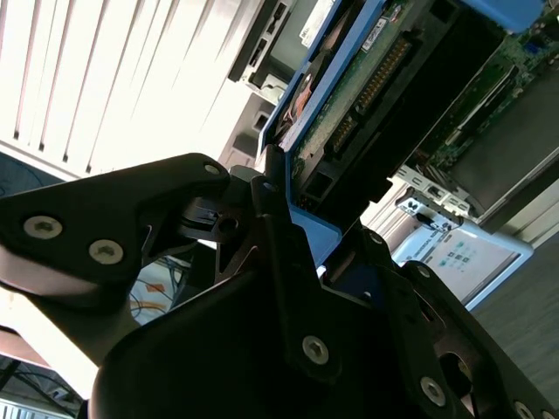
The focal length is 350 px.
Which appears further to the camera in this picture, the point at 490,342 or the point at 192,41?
the point at 192,41

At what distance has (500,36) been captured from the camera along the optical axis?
0.10 m

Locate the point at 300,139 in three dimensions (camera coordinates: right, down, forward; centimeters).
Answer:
(1.0, -3.1, 15.5)

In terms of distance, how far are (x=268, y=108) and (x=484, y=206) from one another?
310mm

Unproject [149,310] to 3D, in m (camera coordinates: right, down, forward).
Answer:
(-0.672, 0.536, 1.793)

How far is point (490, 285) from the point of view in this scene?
0.67m

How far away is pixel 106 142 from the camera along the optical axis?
1.849ft

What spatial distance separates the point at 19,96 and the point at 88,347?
62.2 centimetres

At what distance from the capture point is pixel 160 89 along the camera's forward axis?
512mm

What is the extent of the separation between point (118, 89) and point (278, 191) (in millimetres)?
496

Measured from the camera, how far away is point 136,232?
0.08 m

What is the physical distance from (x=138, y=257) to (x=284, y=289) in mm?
32

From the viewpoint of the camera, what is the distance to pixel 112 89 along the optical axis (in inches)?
20.28

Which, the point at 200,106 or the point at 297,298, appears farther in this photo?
the point at 200,106

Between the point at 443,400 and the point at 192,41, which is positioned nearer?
the point at 443,400

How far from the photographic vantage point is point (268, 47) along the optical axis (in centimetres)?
32.0

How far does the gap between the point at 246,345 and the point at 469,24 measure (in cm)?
10.9

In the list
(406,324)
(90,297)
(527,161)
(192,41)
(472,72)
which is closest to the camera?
(90,297)

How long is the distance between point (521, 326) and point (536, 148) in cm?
210.9

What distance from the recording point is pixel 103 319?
0.07m

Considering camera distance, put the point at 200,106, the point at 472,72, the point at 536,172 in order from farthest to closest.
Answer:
the point at 200,106, the point at 536,172, the point at 472,72

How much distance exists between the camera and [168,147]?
563 millimetres

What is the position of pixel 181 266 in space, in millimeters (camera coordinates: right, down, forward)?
(-432, 263, 1532)
